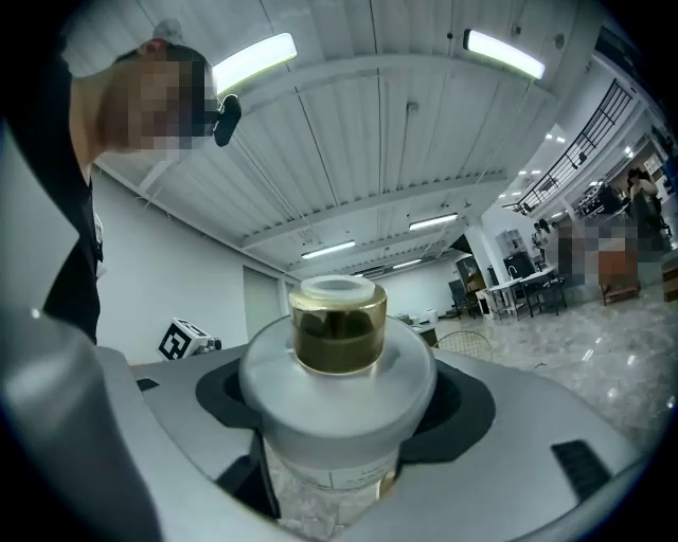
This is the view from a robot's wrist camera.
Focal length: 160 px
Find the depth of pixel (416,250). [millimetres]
5705 millimetres
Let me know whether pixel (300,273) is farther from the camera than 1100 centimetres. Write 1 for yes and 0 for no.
0
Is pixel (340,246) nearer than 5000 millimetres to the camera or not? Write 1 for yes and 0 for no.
1
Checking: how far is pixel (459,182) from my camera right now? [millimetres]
2348 millimetres
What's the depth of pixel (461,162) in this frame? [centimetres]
202.2 centimetres
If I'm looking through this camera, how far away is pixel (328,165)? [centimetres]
187.9 centimetres
